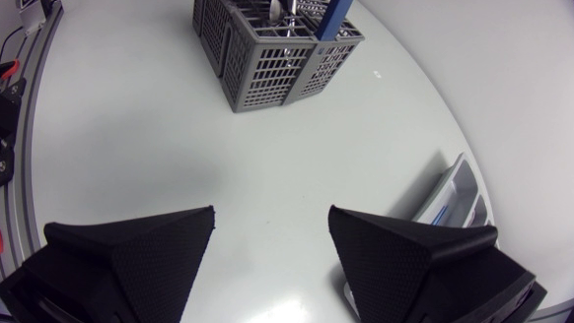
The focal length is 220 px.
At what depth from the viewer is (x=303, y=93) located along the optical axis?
11.38 inches

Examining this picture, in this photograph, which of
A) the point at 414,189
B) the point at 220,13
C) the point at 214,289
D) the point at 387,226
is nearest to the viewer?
the point at 387,226

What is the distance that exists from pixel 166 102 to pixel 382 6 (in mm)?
718

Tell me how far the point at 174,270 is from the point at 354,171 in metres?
0.26

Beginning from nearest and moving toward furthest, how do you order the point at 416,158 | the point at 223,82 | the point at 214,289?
the point at 214,289 < the point at 223,82 < the point at 416,158

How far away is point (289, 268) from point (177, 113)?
0.22 metres

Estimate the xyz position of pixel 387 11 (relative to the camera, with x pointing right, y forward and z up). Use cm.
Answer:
(33.6, 55.8, 48.5)

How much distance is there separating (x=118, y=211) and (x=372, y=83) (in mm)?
452

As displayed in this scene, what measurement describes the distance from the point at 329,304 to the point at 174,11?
1.701ft

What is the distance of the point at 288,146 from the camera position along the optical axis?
0.904 ft

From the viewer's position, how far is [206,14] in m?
0.24

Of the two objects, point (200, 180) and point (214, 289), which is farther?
point (200, 180)

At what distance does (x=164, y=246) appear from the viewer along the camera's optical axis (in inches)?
2.58

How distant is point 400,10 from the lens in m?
0.52

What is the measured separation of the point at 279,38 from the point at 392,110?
294mm

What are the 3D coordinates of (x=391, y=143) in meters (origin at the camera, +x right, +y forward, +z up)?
(0.175, 0.348, 0.029)

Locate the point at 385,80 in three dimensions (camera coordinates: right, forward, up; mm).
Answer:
(211, 422, 170)

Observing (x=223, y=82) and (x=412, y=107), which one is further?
(x=412, y=107)

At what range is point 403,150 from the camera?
354 millimetres

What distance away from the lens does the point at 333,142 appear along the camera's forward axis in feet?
0.99

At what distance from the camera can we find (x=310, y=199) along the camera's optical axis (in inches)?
10.14

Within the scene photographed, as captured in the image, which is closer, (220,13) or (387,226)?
(387,226)

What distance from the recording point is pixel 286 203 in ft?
0.81
